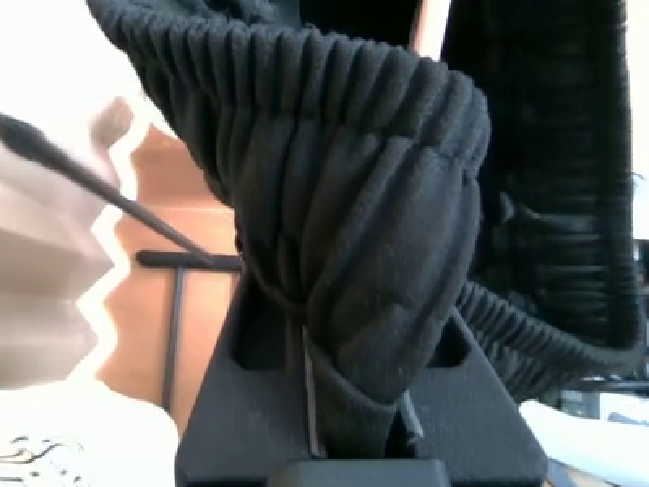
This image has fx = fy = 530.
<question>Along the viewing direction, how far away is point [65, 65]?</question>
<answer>~1.077 metres</answer>
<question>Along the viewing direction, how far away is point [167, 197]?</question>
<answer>~1.390 metres</answer>
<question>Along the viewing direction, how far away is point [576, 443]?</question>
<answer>~0.966 metres</answer>
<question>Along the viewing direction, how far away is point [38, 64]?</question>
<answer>~0.976 metres</answer>
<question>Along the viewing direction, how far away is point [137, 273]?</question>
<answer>~1.367 metres</answer>
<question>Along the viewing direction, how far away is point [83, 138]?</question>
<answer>~1.163 metres</answer>
